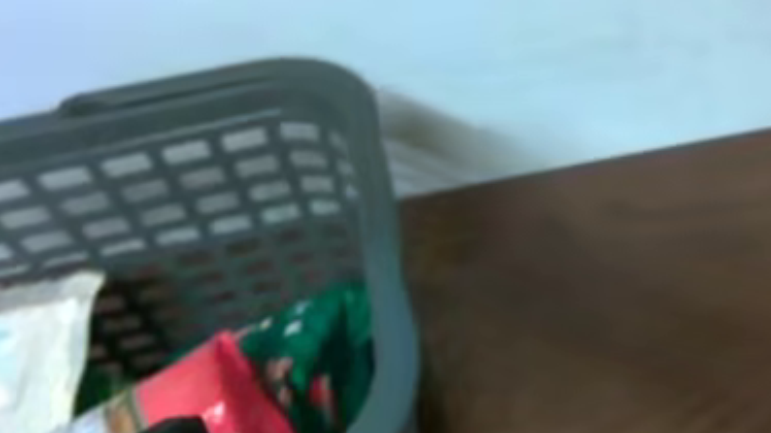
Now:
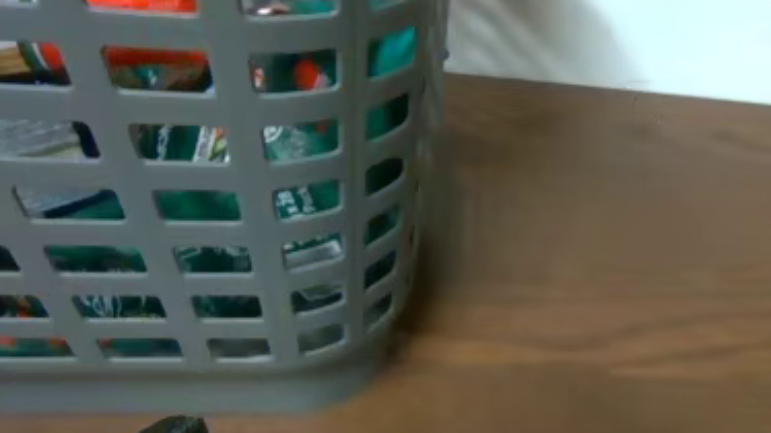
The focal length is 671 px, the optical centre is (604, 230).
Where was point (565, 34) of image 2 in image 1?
[467, 152]
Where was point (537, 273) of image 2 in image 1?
[505, 417]
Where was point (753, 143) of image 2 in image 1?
[641, 210]
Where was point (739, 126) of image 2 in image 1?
[628, 191]
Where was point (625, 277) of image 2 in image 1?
[565, 401]
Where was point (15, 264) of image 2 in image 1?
out of view
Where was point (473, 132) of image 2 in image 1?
[423, 276]
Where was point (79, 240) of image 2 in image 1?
out of view
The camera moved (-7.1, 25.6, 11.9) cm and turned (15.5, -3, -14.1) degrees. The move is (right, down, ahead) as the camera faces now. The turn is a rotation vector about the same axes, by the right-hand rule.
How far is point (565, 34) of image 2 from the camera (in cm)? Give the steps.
Same point in image 1: (467, 152)
Lens distortion: small
Without the rotation = (467, 152) rotated by (-15.5, 3, 14.1) degrees = (504, 306)
Parallax in y = 306 − 34 = 272 px
Pixels from centre = 306 − 230 = 76 px
Depth = (focal length × move down − pixels from centre × move ahead) ÷ parallax = (671 × 25.6 − 76 × 11.9) ÷ 272 = (17177.6 − 904.4) ÷ 272 = 16273.2 ÷ 272 = 59.8 cm
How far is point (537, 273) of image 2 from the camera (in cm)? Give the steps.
Same point in image 1: (505, 417)
Lens distortion: small
Without the rotation = (505, 417) rotated by (-15.5, 3, 14.1) degrees = (460, 599)
Parallax in y = 599 − 273 = 326 px
Pixels from centre = 599 − 230 = 369 px
Depth = (focal length × move down − pixels from centre × move ahead) ÷ parallax = (671 × 25.6 − 369 × 11.9) ÷ 326 = (17177.6 − 4391.1) ÷ 326 = 12786.5 ÷ 326 = 39.2 cm
